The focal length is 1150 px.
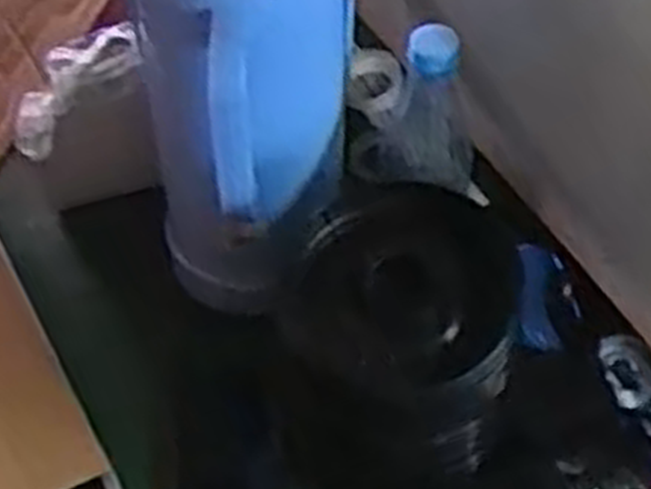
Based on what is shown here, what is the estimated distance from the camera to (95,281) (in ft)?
2.81

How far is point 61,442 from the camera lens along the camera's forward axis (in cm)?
77.5

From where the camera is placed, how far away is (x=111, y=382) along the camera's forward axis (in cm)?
80.9

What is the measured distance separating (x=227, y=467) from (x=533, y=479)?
20.3cm

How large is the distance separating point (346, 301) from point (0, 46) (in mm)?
343

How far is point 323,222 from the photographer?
69.1 cm

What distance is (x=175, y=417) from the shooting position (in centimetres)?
79.0

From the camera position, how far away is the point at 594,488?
0.76 m

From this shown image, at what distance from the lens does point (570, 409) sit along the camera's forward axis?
0.78m

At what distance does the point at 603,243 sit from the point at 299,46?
26.2cm

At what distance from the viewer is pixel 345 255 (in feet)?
2.28

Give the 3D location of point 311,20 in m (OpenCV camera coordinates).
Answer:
(-0.008, -0.137, 0.709)

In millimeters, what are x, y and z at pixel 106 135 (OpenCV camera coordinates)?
(-158, -79, 853)

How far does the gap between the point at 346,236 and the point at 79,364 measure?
0.23 m

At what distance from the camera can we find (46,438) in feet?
2.54

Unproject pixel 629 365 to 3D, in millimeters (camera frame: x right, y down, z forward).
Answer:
(221, 88, 819)

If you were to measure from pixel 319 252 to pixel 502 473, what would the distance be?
0.19 meters

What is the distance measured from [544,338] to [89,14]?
1.288ft
